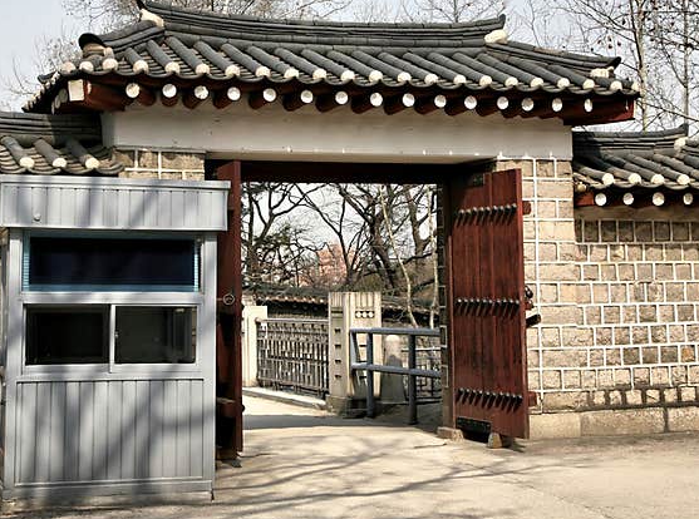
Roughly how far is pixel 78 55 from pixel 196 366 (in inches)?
113

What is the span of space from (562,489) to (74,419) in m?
3.22

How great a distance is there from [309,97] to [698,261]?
4132mm

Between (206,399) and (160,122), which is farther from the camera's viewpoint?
(160,122)

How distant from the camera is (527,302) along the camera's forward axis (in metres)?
8.89

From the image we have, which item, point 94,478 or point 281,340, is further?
point 281,340

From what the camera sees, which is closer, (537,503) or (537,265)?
(537,503)

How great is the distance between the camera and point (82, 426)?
6.27 m

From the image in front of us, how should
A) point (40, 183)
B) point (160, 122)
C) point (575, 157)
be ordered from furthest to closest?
point (575, 157)
point (160, 122)
point (40, 183)

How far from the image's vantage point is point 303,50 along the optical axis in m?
9.11

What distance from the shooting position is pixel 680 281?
9.80 meters

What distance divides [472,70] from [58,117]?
352 centimetres

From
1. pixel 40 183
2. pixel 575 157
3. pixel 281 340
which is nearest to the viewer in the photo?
pixel 40 183

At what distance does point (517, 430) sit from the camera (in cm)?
884

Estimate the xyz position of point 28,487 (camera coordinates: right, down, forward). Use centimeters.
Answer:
(-190, 135, 618)

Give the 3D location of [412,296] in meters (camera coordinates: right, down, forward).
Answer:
(1.56, 0.92, 26.50)

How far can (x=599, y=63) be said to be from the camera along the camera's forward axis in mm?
9696

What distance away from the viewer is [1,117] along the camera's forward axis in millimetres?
8607

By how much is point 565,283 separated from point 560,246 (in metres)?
0.33

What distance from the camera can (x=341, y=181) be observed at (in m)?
10.1

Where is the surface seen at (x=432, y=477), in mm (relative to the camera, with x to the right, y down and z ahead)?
(600, 1581, 7734)

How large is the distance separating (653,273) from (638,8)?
1089cm

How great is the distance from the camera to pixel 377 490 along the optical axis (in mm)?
7171
